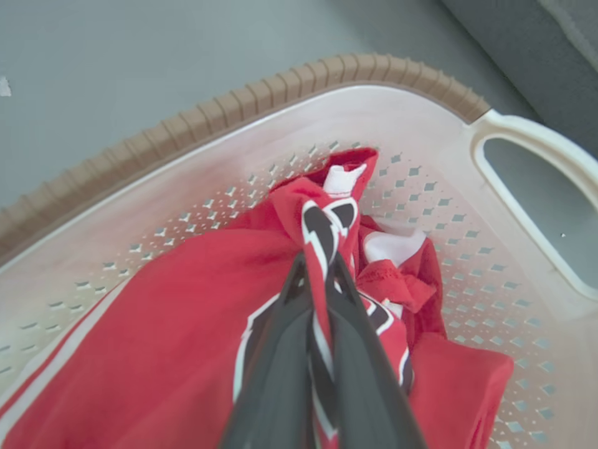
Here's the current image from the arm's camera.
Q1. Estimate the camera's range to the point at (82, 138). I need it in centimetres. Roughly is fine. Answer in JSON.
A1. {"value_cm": 20}

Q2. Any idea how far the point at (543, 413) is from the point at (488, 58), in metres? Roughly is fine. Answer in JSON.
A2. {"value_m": 0.30}

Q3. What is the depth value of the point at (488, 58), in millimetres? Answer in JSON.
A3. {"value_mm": 275}

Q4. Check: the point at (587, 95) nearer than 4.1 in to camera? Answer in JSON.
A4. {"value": false}

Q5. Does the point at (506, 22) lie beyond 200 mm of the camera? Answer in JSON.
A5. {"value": true}

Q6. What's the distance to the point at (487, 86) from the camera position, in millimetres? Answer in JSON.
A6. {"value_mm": 292}

